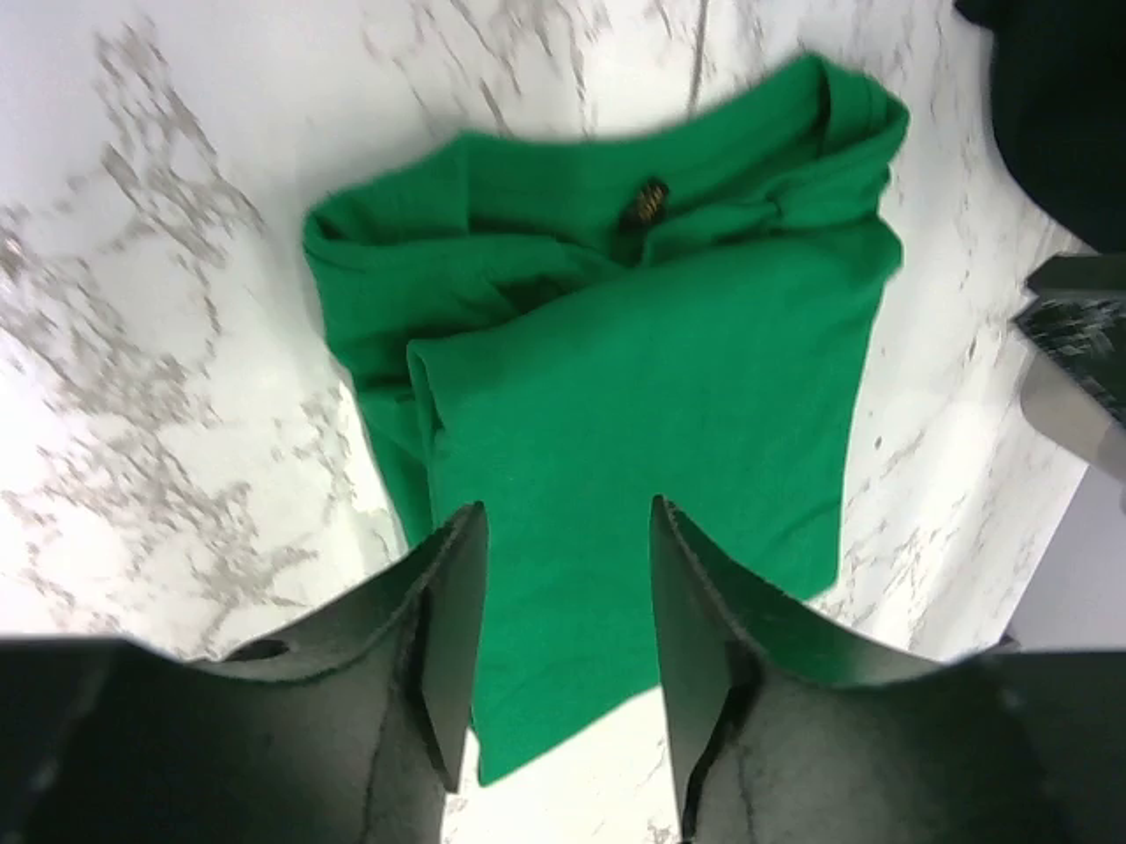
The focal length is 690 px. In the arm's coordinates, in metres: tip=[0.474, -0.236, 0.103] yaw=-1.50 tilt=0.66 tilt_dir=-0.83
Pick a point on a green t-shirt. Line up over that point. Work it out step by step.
Green t-shirt: at (560, 359)
Going straight down, the gripper lands at: (483, 433)
Error right in the image ≈ 0.024 m
Error up in the image ≈ 0.015 m
Image right, in the arm's axes = (cos(yaw), sin(yaw)) = (cos(-1.50), sin(-1.50)) = (0.071, -0.997)
Image up, in the arm's axes = (-sin(yaw), cos(yaw)) = (0.997, 0.071)
Move = error right · image right + error up · image up = 0.024 · (0.071, -0.997) + 0.015 · (0.997, 0.071) = (0.017, -0.023) m
New position = tip + move = (0.474, -0.236) + (0.017, -0.023) = (0.491, -0.259) m
Length of the move = √(0.017² + (-0.023)²) = 0.029 m
Lined up before moving (within 0.02 m)? 0.029 ≥ 0.02, so no
